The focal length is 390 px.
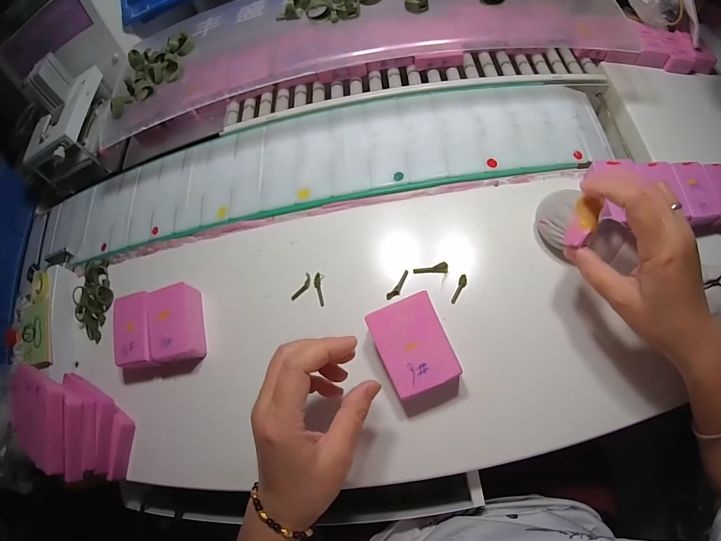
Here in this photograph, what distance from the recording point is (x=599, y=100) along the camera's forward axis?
1.290 feet

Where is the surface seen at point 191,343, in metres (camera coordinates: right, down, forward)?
(-0.164, 0.067, 0.341)

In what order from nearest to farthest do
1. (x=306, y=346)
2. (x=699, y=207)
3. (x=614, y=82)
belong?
(x=306, y=346), (x=699, y=207), (x=614, y=82)

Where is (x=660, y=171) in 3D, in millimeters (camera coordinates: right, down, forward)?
(298, -103, 297)

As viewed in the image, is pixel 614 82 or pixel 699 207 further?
pixel 614 82

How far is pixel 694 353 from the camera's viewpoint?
0.621 ft

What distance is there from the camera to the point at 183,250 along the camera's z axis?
0.402m

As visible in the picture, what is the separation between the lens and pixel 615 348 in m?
0.287

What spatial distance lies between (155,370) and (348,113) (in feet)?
1.112

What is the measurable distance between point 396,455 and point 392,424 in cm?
2.8

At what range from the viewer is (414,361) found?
28.8 centimetres

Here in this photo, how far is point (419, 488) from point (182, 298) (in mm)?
304

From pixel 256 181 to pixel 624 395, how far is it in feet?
1.371

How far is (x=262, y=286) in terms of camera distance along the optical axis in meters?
0.369

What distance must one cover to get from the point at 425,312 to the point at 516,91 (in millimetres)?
276

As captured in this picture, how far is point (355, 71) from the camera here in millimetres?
424

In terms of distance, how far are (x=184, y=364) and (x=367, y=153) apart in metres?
0.277

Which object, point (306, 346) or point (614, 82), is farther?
point (614, 82)

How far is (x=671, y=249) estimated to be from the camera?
0.187 metres

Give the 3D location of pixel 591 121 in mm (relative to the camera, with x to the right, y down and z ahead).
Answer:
(256, -175, 362)

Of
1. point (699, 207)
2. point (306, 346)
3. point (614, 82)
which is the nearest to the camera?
point (306, 346)

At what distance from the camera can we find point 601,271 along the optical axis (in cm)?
23.2
